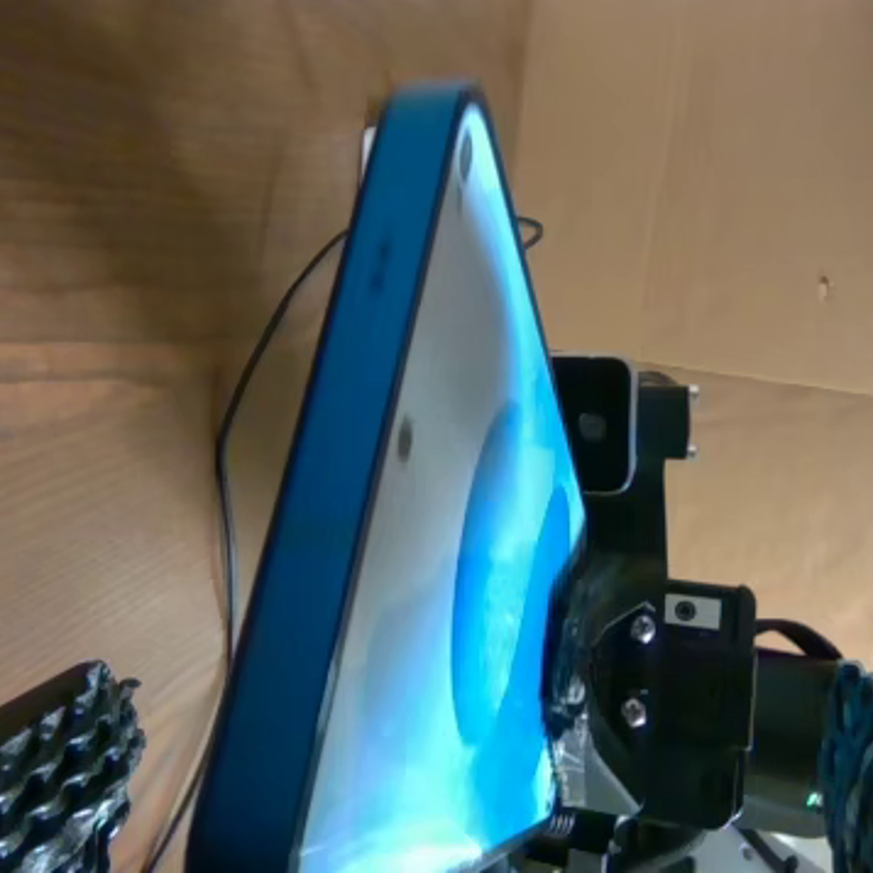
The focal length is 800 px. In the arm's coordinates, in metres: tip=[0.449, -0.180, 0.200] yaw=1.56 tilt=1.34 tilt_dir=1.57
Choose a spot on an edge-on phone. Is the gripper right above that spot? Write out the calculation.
Edge-on phone: pixel (377, 764)
Spot straight below the gripper: (458, 709)
Error right in the picture ≈ -0.023 m
Error up in the picture ≈ 0.016 m, after correcting for the viewing angle (in raw pixels, the point is below the landing spot)
Picture right, in the arm's axes = (cos(yaw), sin(yaw)) = (cos(1.56), sin(1.56)) = (0.011, 1.000)
Picture up, in the arm's axes = (-sin(yaw), cos(yaw)) = (-1.000, 0.011)
Move = error right × picture right + error up × picture up = -0.023 × (0.011, 1.000) + 0.016 × (-1.000, 0.011) = (-0.016, -0.023) m
Goal = tip + move = (0.449, -0.180) + (-0.016, -0.023) = (0.433, -0.203) m
Distance to move = √((-0.016)² + (-0.023)²) = 0.028 m
Lined up (within 0.02 m)? 0.028 ≥ 0.02, so no
